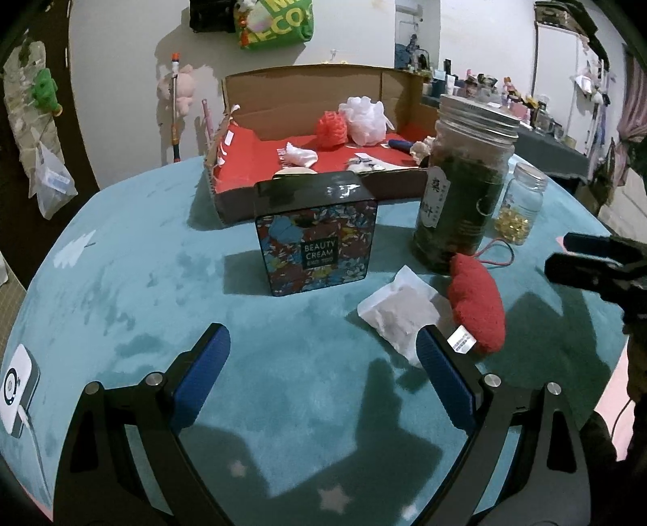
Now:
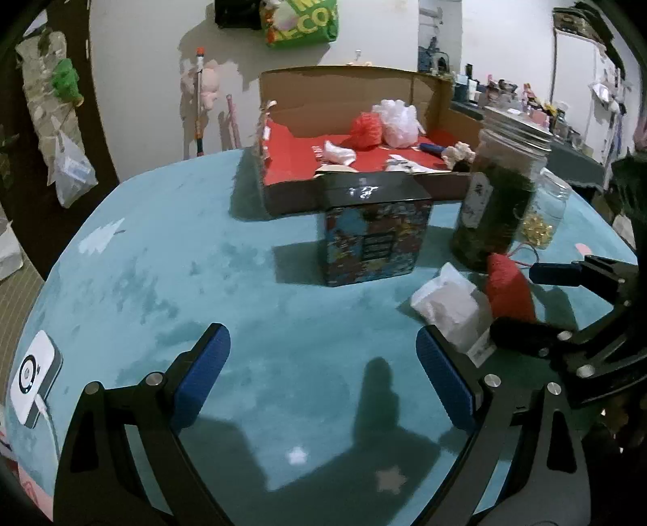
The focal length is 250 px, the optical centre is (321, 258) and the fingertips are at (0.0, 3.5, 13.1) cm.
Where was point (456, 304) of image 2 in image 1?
[411, 312]
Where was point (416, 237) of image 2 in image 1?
[363, 241]
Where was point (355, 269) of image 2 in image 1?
[299, 277]
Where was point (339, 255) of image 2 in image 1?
[279, 264]
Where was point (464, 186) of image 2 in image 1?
[423, 182]
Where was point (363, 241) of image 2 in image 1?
[302, 249]
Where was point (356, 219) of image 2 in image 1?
[289, 226]
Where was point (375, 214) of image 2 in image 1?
[310, 220]
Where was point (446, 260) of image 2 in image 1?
[404, 263]
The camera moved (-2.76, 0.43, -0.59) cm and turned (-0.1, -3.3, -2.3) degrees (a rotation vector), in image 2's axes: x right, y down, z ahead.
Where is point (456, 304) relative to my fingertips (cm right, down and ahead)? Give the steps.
Same point in image 1: (411, 312)
Lens distortion: too large to triangulate
Depth by eye ~ 14.6 cm
Right of the camera ~ 8.9 cm
Down from the camera ~ 3.1 cm
From the fingertips = (right, down, depth) - fingertips = (8.9, 3.1, 14.6) - (0.0, 3.5, 13.1) = (8.9, -0.4, 1.5) cm
If I closed now, would that point be between the fingertips? no
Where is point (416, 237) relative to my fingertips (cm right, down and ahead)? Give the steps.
Same point in image 1: (363, 241)
Lens distortion: too large to triangulate
Depth by eye ~ 15.7 cm
Right of the camera ~ 6.3 cm
Down from the camera ~ -1.4 cm
From the fingertips = (right, down, depth) - fingertips = (6.3, -1.4, 15.7) - (0.0, 3.5, 13.1) = (6.3, -4.9, 2.6) cm
If I closed now, would that point be between the fingertips? no
